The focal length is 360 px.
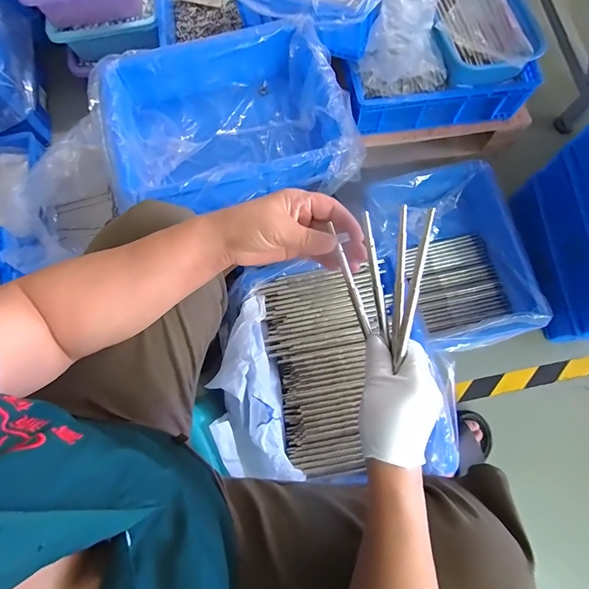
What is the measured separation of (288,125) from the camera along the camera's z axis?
29.83 inches

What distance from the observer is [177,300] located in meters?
0.369

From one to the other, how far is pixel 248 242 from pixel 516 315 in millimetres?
678

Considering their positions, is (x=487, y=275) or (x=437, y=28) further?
(x=487, y=275)

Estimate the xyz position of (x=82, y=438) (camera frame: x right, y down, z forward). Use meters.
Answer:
(-0.150, 0.102, 0.252)

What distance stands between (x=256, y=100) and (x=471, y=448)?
89.7 cm

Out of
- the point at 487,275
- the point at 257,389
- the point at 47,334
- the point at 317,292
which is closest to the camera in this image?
the point at 47,334

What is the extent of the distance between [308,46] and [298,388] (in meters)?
0.644

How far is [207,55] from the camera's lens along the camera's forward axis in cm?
70.3

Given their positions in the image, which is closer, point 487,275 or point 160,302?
point 160,302

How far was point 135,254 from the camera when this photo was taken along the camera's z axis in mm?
343

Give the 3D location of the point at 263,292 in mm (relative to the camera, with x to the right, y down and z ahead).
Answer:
(-62, -4, 710)

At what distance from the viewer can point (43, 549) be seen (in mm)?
166

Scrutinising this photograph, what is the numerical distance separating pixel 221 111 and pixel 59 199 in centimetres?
42.9

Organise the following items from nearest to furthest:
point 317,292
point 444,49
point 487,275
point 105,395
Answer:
point 105,395, point 317,292, point 444,49, point 487,275

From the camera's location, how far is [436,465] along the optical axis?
0.592m

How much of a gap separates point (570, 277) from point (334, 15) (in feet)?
2.437

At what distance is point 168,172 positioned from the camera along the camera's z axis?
0.734m

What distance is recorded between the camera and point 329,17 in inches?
26.66

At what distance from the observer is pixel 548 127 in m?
1.056

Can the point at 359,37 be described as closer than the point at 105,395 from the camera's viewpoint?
No

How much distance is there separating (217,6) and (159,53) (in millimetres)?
425

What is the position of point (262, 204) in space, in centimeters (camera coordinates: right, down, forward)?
(-3.0, -8.6, 34.0)
